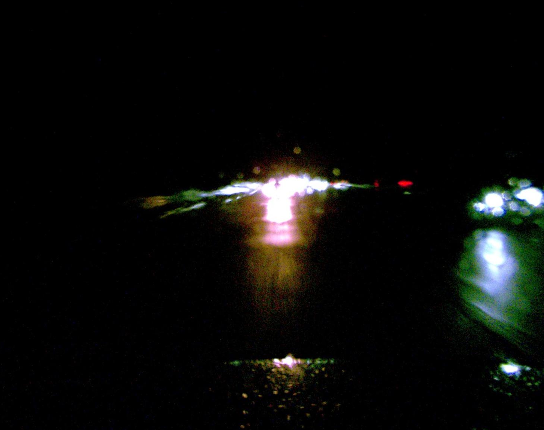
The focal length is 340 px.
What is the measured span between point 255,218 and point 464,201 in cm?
846

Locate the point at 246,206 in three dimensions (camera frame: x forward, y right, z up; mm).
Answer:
(23007, -1758, 559)

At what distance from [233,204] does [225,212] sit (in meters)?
6.46

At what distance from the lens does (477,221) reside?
41.1ft

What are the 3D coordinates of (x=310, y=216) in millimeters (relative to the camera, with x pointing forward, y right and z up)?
(16191, 1798, -62)

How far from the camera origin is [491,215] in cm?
1269

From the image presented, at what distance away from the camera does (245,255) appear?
804 centimetres

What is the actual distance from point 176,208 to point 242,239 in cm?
1219

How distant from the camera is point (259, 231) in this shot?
11.5m

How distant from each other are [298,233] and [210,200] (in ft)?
60.0

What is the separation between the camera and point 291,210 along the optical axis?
19.2 m

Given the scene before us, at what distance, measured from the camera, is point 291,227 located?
491 inches

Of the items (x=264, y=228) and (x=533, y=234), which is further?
(x=264, y=228)

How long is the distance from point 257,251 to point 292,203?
56.0ft

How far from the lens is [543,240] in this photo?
8.62m

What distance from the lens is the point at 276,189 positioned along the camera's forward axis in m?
33.2

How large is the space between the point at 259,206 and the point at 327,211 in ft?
20.5

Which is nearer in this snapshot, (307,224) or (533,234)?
(533,234)

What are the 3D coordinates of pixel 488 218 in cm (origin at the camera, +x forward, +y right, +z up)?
(1289, 822, -14)

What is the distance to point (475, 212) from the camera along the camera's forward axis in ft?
42.0
